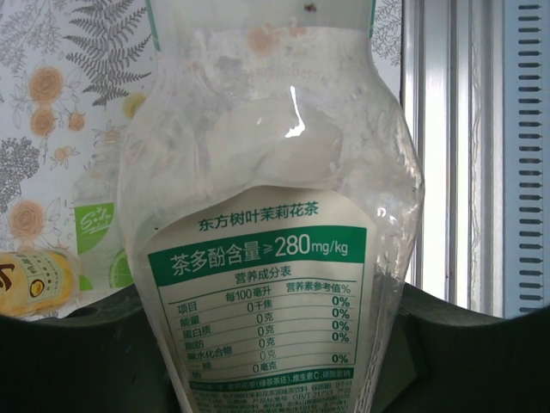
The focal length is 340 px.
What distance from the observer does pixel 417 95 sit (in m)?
0.317

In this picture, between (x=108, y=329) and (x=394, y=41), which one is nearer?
(x=108, y=329)

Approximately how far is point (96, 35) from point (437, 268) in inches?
16.54

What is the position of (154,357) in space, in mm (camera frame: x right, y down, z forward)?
(-27, 35, 77)

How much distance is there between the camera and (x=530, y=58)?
0.307 m

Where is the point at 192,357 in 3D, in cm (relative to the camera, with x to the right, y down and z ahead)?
(-1.8, 3.4, 7.5)

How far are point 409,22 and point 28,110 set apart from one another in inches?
15.99

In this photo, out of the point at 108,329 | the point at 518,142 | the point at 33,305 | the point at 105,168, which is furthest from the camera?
the point at 105,168

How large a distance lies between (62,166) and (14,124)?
76 mm

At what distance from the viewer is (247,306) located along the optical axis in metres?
0.070

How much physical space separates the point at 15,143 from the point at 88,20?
15.5 cm

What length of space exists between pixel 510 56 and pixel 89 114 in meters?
0.418

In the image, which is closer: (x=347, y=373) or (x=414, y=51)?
(x=347, y=373)

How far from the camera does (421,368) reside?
65mm

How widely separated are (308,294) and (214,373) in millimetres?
29

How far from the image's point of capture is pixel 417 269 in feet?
1.005

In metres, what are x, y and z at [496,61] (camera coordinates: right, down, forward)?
(0.209, -0.136, 0.311)

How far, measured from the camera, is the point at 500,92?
30.8 cm

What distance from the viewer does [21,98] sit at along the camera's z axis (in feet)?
1.194

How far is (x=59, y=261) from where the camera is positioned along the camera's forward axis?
12.46 inches

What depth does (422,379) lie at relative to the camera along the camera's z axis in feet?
0.213

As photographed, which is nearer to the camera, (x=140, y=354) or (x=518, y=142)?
(x=140, y=354)

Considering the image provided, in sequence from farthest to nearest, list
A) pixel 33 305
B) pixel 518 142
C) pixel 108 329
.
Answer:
1. pixel 518 142
2. pixel 33 305
3. pixel 108 329
